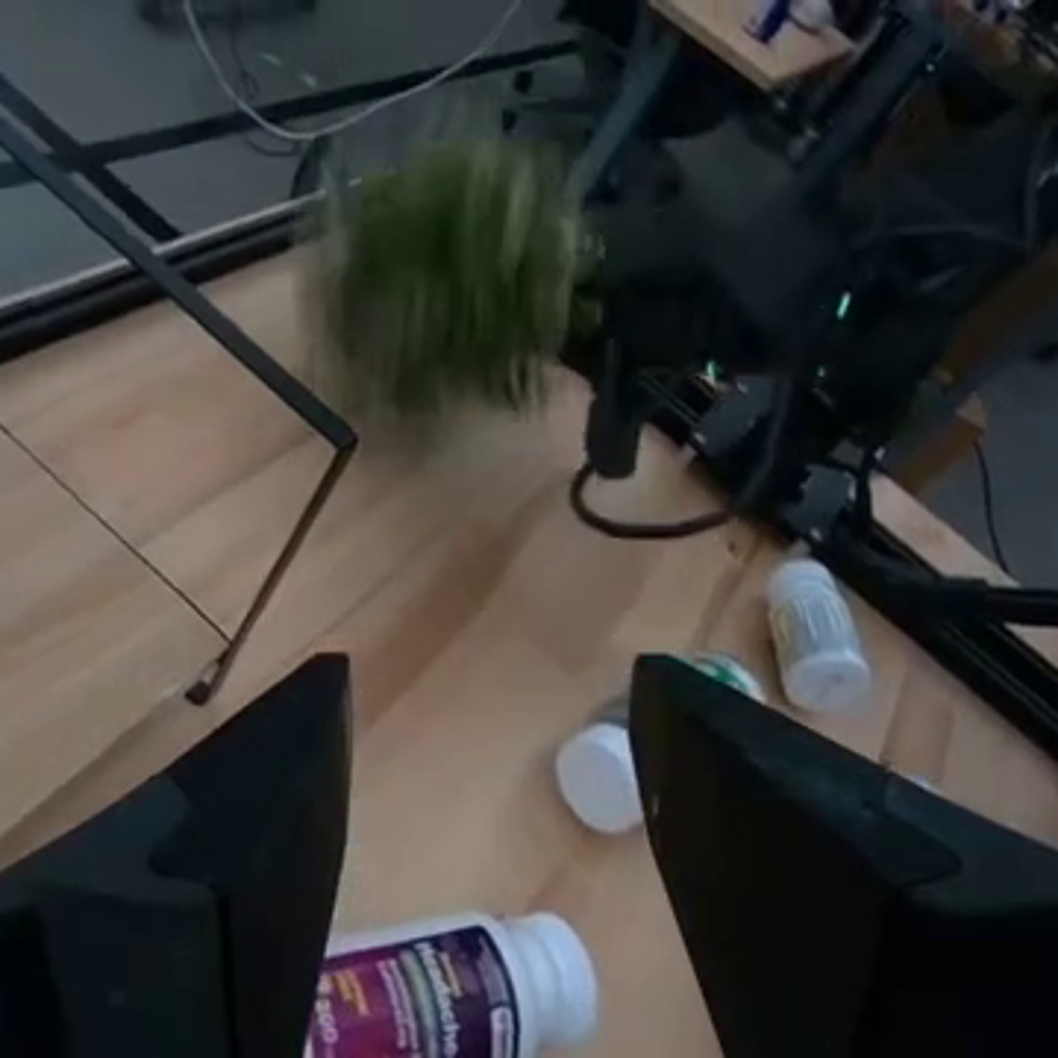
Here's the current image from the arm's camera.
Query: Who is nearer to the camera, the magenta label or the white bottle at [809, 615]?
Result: The magenta label.
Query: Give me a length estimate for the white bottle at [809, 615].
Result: 0.105 meters.
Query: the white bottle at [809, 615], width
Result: 0.050 meters.
